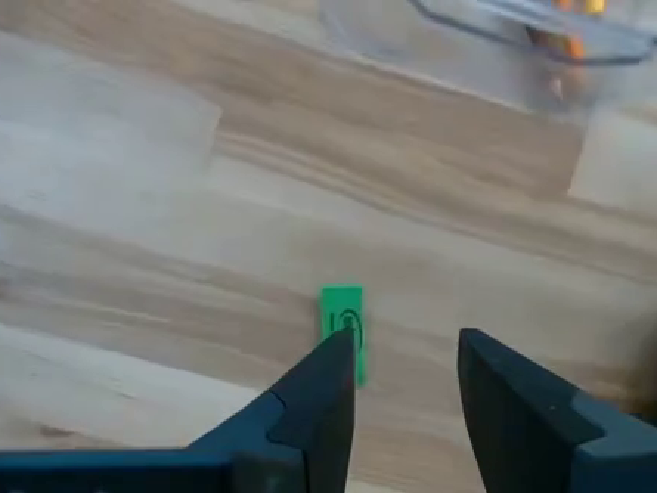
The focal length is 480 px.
sideways move to the green eraser @ [340, 297] (centimetres; count right as positive) = -2.4
